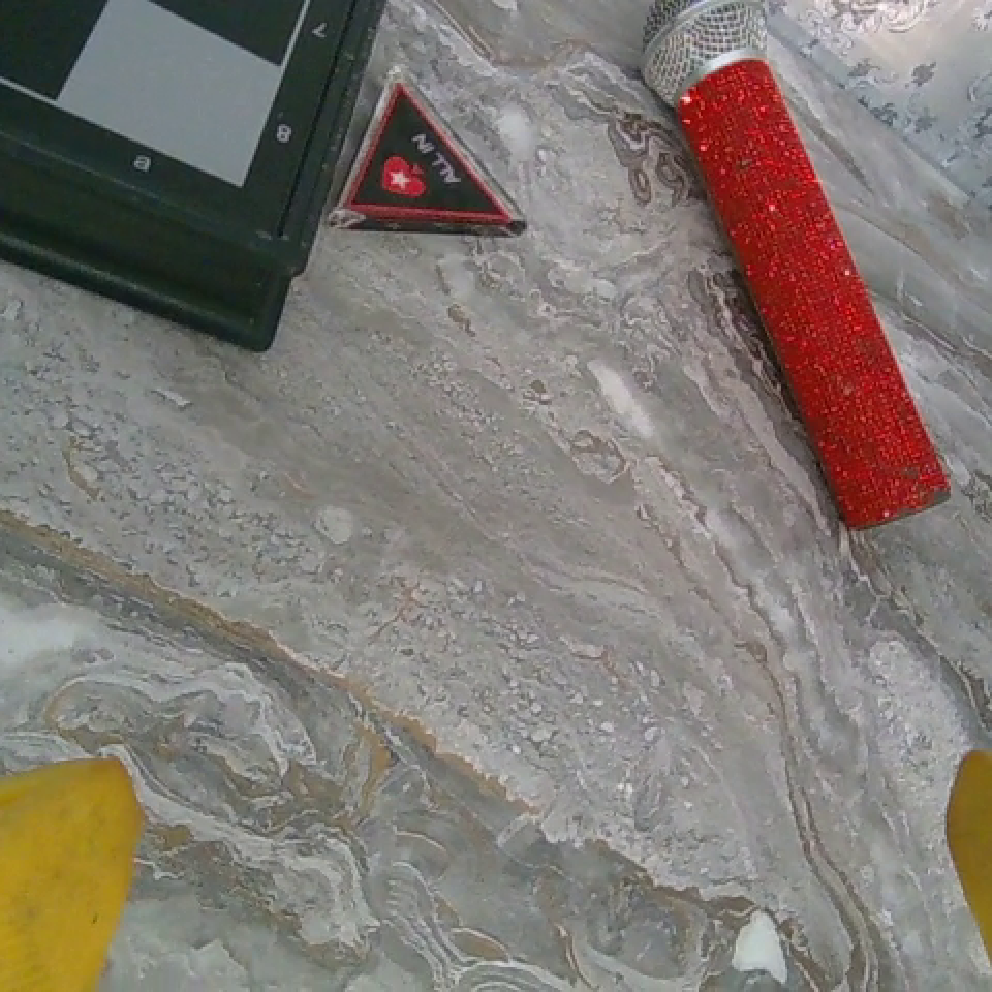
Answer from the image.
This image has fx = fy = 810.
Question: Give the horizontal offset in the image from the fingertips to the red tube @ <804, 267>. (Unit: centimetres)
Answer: 10.1 right

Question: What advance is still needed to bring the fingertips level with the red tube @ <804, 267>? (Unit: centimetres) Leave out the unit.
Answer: 24.5

